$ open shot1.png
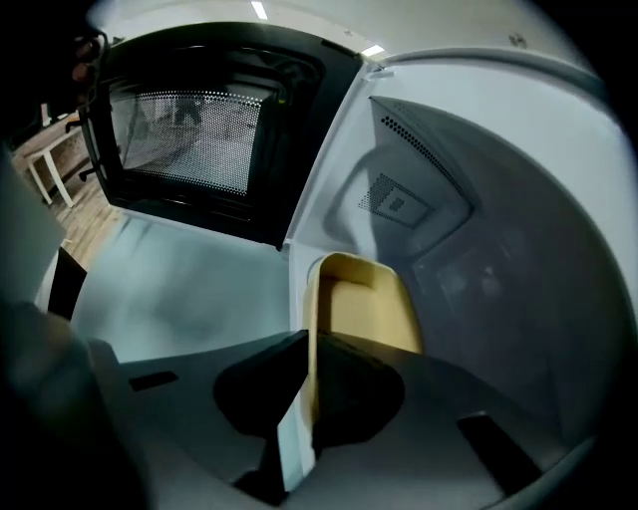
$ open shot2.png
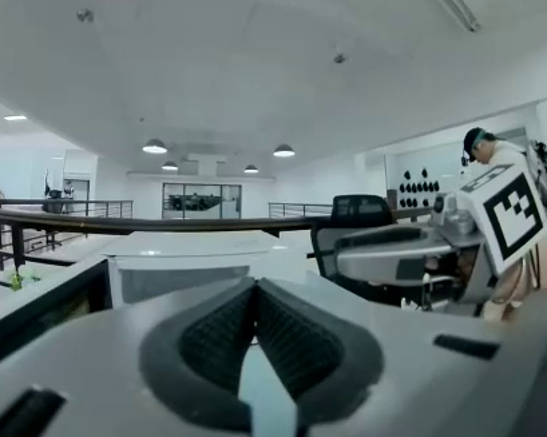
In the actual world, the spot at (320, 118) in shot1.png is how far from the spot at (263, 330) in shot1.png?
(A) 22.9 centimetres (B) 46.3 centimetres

A

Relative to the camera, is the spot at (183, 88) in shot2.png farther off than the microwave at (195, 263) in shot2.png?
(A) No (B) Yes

B

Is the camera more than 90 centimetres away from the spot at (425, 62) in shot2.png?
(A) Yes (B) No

A

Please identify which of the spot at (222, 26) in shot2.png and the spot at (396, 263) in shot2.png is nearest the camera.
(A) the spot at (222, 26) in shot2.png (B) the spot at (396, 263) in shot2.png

B

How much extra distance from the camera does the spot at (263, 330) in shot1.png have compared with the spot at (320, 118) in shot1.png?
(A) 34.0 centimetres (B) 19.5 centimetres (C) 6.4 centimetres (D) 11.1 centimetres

C

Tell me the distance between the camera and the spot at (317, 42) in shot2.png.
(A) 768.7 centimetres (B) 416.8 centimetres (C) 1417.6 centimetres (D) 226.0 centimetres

D

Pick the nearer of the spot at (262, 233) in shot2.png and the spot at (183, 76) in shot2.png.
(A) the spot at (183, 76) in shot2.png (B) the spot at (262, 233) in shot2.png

B

